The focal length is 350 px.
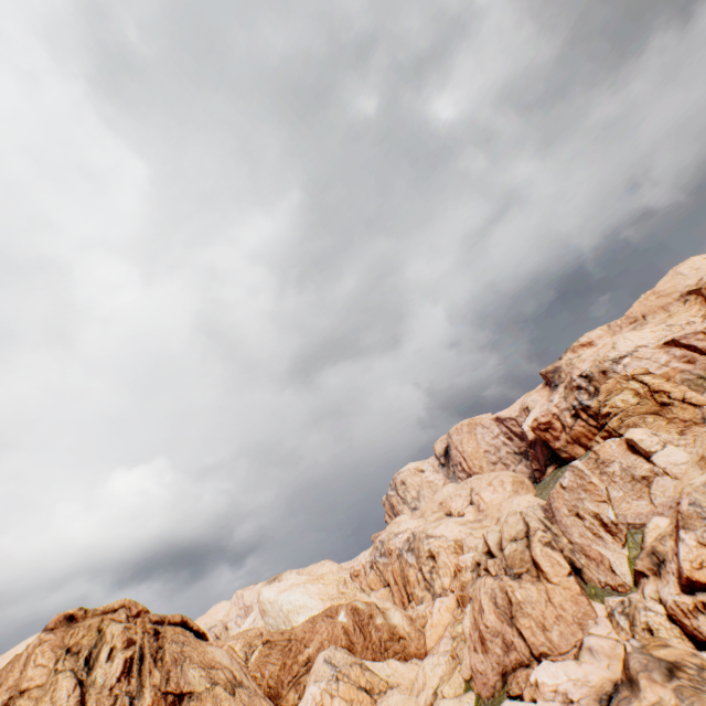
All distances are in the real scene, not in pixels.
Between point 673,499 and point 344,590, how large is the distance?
170 feet

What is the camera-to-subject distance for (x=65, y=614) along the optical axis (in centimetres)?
3809

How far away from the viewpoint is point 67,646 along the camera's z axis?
33281mm

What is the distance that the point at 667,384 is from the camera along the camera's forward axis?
29656 millimetres

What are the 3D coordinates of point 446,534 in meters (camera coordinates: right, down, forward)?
(18.95, 36.88, 71.75)

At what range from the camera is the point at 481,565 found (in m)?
32.9

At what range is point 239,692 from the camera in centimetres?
3700

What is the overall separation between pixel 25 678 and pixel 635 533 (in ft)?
169

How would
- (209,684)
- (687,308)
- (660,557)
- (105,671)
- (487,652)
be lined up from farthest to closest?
(687,308) → (209,684) → (105,671) → (487,652) → (660,557)

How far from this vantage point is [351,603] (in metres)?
50.4

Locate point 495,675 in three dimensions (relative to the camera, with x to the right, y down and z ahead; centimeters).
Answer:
(1082, 2444, 2673)

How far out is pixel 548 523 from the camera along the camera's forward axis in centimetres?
2986

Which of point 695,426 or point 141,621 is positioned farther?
point 141,621

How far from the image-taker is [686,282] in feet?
242

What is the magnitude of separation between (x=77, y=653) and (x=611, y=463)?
50650mm

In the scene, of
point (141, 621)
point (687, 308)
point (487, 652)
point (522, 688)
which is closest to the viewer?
point (522, 688)

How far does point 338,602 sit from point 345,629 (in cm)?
1223

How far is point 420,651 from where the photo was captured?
5131 cm

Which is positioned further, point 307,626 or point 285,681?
point 307,626

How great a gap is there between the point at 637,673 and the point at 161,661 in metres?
40.1

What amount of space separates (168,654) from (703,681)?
4323cm

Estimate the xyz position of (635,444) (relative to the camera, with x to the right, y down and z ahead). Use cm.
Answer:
(2219, 714, 2769)

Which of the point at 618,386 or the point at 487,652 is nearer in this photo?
the point at 487,652
